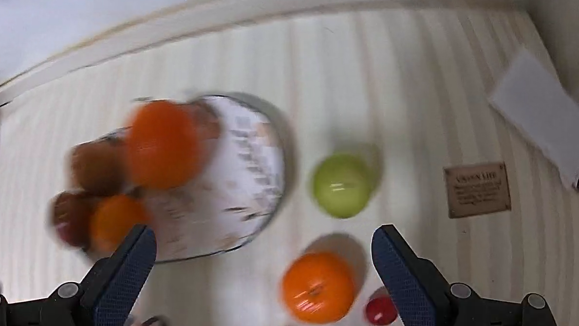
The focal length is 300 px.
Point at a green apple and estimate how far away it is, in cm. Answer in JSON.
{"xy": [341, 184], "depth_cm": 22.1}
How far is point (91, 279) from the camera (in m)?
0.072
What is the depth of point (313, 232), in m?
0.263
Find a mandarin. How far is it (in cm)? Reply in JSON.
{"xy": [318, 285], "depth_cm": 20.6}
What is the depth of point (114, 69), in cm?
40.7
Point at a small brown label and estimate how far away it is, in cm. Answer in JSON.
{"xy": [476, 189], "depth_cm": 23.0}
